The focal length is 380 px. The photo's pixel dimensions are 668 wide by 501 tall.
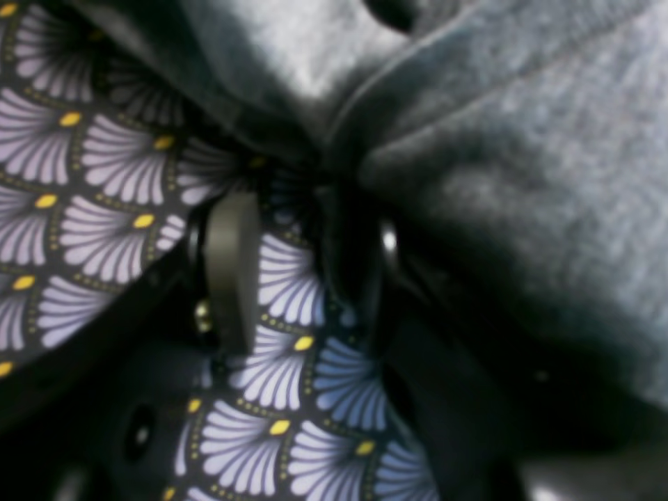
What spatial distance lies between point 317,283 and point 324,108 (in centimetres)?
5.3

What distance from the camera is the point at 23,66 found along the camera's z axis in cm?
10.9

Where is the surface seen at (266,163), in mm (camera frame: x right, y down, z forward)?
(-21, -27, 118)

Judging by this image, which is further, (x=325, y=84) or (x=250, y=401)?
(x=250, y=401)

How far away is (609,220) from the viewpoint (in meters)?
0.080

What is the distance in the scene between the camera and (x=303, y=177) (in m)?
0.118

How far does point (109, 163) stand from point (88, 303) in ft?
0.142

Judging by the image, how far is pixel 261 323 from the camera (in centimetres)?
11.7

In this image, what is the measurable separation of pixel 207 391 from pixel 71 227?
65 millimetres

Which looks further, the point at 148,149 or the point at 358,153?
the point at 148,149

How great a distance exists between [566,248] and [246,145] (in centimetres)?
8.7

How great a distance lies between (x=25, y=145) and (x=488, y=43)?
0.129 m

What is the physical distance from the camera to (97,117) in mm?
112

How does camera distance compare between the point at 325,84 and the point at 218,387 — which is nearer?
the point at 325,84

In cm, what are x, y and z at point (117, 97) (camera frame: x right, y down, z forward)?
(-6.7, -4.8, 11.3)

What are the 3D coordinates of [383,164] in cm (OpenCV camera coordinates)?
(1.1, -1.9, 8.6)

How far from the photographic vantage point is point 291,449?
0.386 ft

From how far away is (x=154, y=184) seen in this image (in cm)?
11.4

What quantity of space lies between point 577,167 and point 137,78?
121mm

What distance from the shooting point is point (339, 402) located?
119 millimetres

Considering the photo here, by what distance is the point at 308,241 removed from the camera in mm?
119
